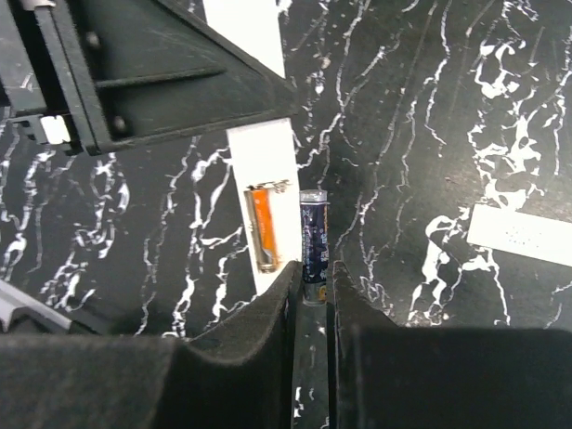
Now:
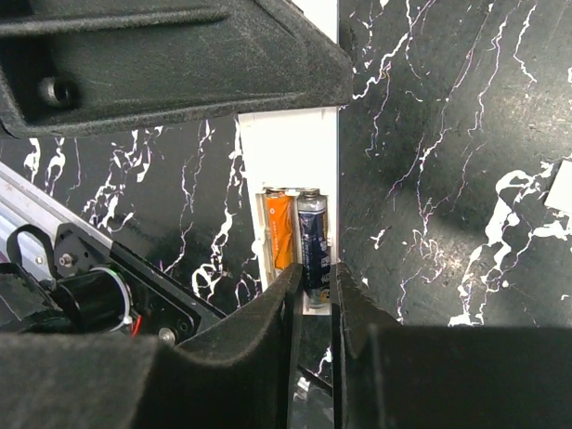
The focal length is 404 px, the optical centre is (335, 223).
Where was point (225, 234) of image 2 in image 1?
[187, 300]
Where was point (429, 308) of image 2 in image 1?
hidden
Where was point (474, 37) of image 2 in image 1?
[393, 113]
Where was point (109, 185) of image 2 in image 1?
[70, 264]
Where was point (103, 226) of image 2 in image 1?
[61, 305]
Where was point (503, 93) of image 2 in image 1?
[421, 154]
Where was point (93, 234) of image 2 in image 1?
[49, 316]
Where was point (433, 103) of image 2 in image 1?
[366, 166]
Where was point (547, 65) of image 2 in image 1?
[452, 131]
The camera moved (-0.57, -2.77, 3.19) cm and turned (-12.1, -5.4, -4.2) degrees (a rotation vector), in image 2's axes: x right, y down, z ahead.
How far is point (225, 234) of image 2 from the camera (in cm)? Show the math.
Same point in image 1: (187, 300)
Lens distortion: small
Corrected for the turn = (187, 300) rotated by (12.1, 5.4, 4.2) degrees = (229, 204)
Shift in y = 204 − 234 = -30 px
Pixels from centre = 204 − 223 = -19 px
Depth = (focal length × move down − pixels from centre × move ahead) ÷ shift = (404 × (-2.77) − (-19) × 3.19) ÷ (-30) = (-1119.08 − (-60.61)) ÷ (-30) = -1058.47 ÷ (-30) = 35.3 cm
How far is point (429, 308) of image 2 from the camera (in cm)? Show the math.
Same point in image 1: hidden, so can't triangulate
Estimated depth ≈ 28.9 cm
